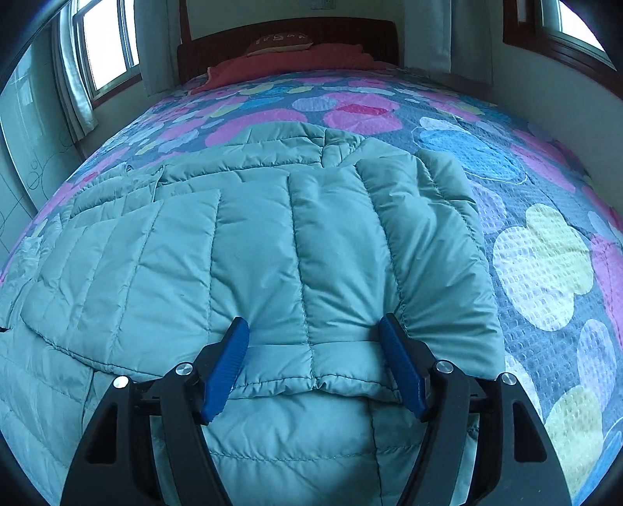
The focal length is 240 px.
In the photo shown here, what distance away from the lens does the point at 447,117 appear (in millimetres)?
327

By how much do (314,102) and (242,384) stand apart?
43.6 cm

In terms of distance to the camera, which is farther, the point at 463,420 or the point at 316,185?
the point at 316,185

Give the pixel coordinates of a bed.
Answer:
(545,164)

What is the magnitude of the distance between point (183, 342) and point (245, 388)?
0.037 m

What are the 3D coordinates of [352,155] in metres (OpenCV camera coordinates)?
(0.031, -0.091, 0.191)

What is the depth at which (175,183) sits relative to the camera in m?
0.185

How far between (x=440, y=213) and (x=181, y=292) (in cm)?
16.3

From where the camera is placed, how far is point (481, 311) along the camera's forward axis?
0.319ft

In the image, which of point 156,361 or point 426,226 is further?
point 426,226

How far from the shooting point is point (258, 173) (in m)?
0.185

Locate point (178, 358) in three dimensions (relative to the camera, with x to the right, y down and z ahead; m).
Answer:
(-0.064, 0.045, 0.092)

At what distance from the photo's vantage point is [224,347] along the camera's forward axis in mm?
86

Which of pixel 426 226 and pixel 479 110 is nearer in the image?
pixel 426 226

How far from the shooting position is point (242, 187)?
17.4cm

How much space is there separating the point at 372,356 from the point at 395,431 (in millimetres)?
37

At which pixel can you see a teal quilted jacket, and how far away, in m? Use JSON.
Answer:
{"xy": [273, 241], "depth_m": 0.141}

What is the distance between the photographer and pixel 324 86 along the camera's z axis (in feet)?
1.564

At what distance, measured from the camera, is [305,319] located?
11.1cm
